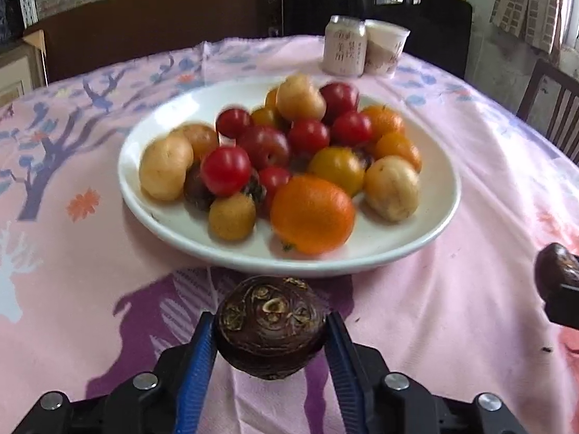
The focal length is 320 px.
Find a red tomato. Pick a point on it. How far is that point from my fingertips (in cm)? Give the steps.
Where the fingertips would meet: pixel (269, 325), depth ≈ 13.1 cm
Red tomato: pixel (226, 168), depth ≈ 17.1 cm
Ahead = object depth - fingertip depth = 17.1 - 13.1 = 4.0 cm
Right of the fingertips ≈ -2.3 cm
Down from the fingertips ≈ -7.5 cm
Total distance = sqrt(ahead^2 + right^2 + down^2) = sqrt(4.0^2 + (-2.3)^2 + (-7.5)^2) = 8.8 cm
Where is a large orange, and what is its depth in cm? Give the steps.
Position in the image: (313, 215)
Opposite edges: (273, 200), (351, 231)
Size in pixels = sqrt((351 - 273)^2 + (231 - 200)^2) = 84 px
Real size ≈ 4.5 cm
Depth = focal length * real size / size in pixels = 320 * 4.5 / 84 = 17.1 cm
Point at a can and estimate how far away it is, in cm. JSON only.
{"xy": [345, 37], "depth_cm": 38.7}
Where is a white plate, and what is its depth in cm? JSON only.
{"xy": [377, 243], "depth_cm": 19.3}
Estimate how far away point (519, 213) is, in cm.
22.4
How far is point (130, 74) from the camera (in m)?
0.440
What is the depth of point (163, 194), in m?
0.197
